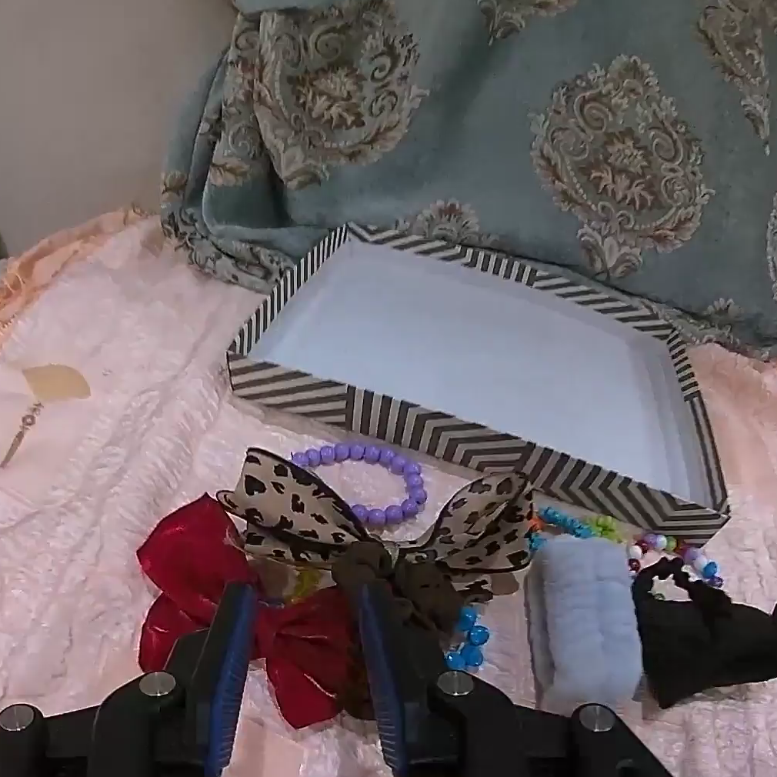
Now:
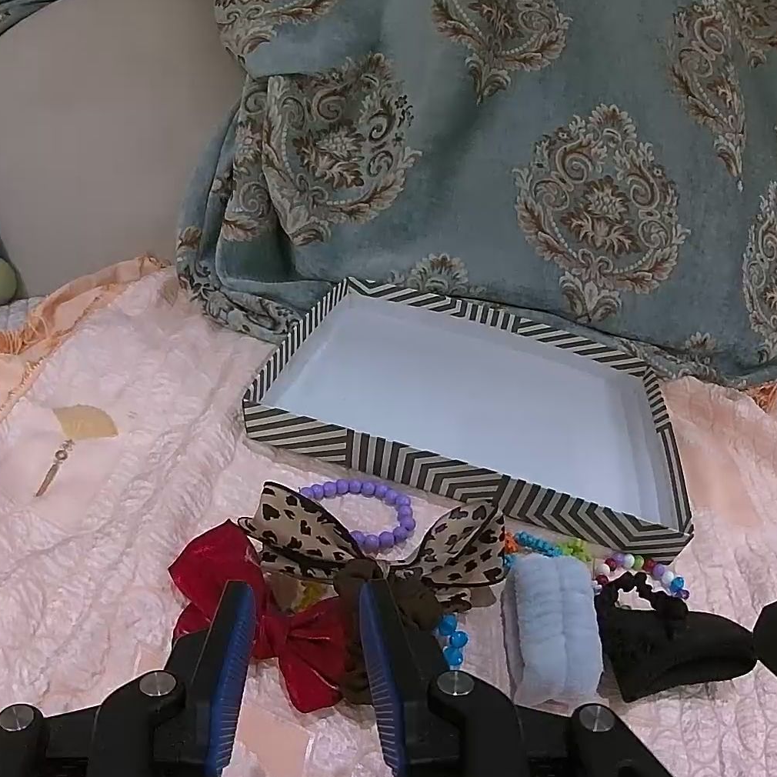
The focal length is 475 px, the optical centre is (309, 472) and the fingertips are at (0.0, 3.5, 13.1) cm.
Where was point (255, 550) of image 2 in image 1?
[237, 530]
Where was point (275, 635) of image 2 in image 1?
[261, 632]
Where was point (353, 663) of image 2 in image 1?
[356, 669]
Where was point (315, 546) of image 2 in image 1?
[310, 526]
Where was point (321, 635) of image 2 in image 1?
[317, 634]
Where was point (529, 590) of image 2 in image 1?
[561, 578]
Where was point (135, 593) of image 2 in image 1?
[100, 580]
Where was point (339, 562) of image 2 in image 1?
[339, 545]
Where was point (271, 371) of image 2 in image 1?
[260, 322]
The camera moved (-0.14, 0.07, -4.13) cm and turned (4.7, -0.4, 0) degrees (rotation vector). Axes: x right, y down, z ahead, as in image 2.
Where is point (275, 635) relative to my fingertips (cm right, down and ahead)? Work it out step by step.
In image 1: (261, 632)
Lens distortion: small
With the camera's turn undone = (261, 632) rotated by (-4.7, 0.4, 0) degrees = (263, 677)
Parallax in y = 677 − 635 = 42 px
Pixels from centre = 677 − 472 = 205 px
Depth = (focal length × move down − pixels from centre × move ahead) ÷ parallax = (475 × 0.07 − 205 × (-4.13)) ÷ 42 = (33.25 − (-846.65)) ÷ 42 = 879.9 ÷ 42 = 20.9 cm
Right of the camera ≈ -1.6 cm
Down from the camera ≈ 7.5 cm
Offset = (right, down, depth) − fingertips = (-1.6, 7.5, 20.9) − (0.0, 3.5, 13.1) = (-1.6, 4.0, 7.8) cm
Between the fingers? no
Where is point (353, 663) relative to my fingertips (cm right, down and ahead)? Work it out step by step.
In image 1: (356, 669)
Lens distortion: small
With the camera's turn undone = (356, 669) rotated by (-4.7, 0.4, 0) degrees = (361, 717)
Parallax in y = 717 − 663 = 54 px
Pixels from centre = 717 − 472 = 245 px
Depth = (focal length × move down − pixels from centre × move ahead) ÷ parallax = (475 × 0.07 − 245 × (-4.13)) ÷ 54 = (33.25 − (-1011.85)) ÷ 54 = 1045.1 ÷ 54 = 19.4 cm
Right of the camera ≈ 1.9 cm
Down from the camera ≈ 8.3 cm
Offset = (right, down, depth) − fingertips = (1.9, 8.3, 19.4) − (0.0, 3.5, 13.1) = (1.9, 4.8, 6.3) cm
Between the fingers? no
